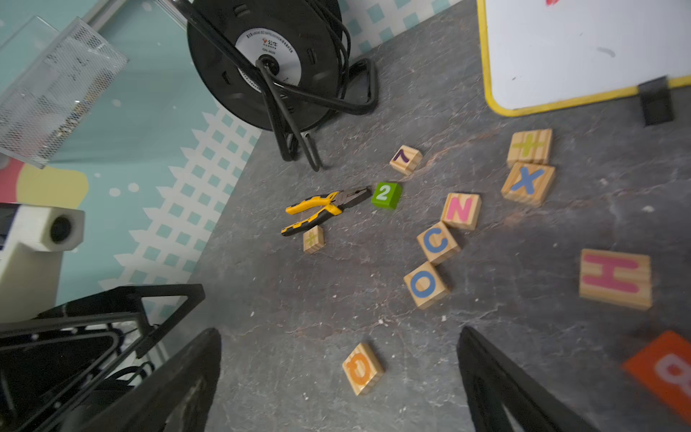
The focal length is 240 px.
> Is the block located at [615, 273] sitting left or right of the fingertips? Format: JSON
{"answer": "right"}
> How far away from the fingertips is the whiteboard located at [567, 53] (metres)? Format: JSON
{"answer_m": 0.270}
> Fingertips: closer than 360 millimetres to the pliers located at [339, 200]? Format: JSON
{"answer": true}
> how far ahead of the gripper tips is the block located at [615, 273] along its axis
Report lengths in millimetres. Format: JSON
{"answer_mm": 62}
